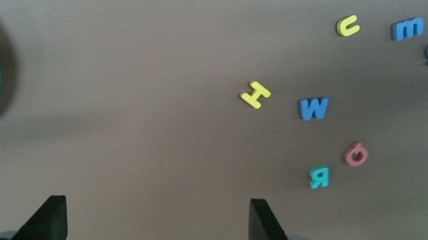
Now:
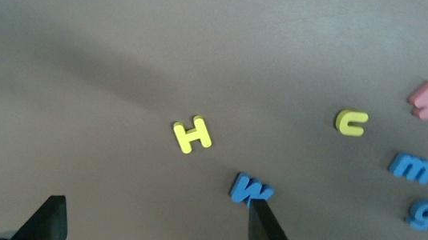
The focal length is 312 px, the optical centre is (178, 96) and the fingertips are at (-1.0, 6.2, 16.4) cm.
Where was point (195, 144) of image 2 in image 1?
[261, 99]
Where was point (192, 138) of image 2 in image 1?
[257, 96]
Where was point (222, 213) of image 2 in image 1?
[304, 132]
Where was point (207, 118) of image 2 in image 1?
[258, 78]
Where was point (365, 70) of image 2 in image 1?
out of view
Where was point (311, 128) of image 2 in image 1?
[325, 44]
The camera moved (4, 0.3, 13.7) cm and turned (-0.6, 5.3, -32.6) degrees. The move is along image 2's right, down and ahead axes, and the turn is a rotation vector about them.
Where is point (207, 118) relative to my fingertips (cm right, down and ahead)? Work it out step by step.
In image 1: (258, 78)
Lens distortion: small
Without the rotation = (258, 78) rotated by (0.6, -5.3, 32.6) degrees = (227, 112)
Parallax in x = 227 − 207 = 20 px
Pixels from centre = 227 − 178 = 49 px
Depth = (focal length × move right − pixels from centre × move ahead) ÷ parallax = (312 × 4 − 49 × 13.7) ÷ 20 = (1248 − 671.3) ÷ 20 = 576.7 ÷ 20 = 28.8 cm
Right of the camera = (x − centre x) × depth ÷ focal length = (207 − 178) × 28.8 ÷ 312 = 2.7 cm
Down from the camera = (y − centre y) × depth ÷ focal length = (118 − 96) × 28.8 ÷ 312 = 2.0 cm
Offset = (right, down, depth) − fingertips = (2.7, 2.0, 28.8) − (-1.0, 6.2, 16.4) = (3.7, -4.2, 12.4) cm
Would the fingertips close on that exact spot? no
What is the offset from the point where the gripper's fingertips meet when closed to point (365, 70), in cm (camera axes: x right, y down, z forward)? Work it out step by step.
In image 1: out of view, so can't triangulate
Depth ≈ 27.9 cm
Right of the camera ≈ 17.0 cm
Down from the camera ≈ -2.3 cm
Offset = (right, down, depth) − fingertips = (17.0, -2.3, 27.9) − (-1.0, 6.2, 16.4) = (18.0, -8.5, 11.5) cm
Would the fingertips close on that exact spot? no
